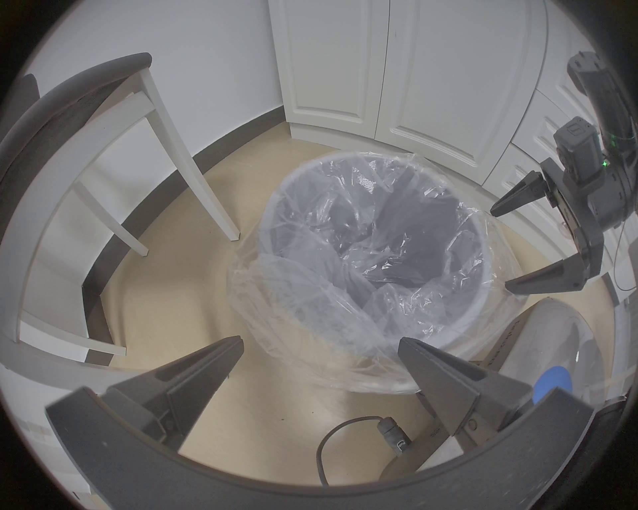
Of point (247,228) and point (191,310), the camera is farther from point (247,228).
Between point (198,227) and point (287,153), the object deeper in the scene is point (287,153).
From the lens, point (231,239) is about 426 mm away.
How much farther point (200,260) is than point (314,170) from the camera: 223 mm.
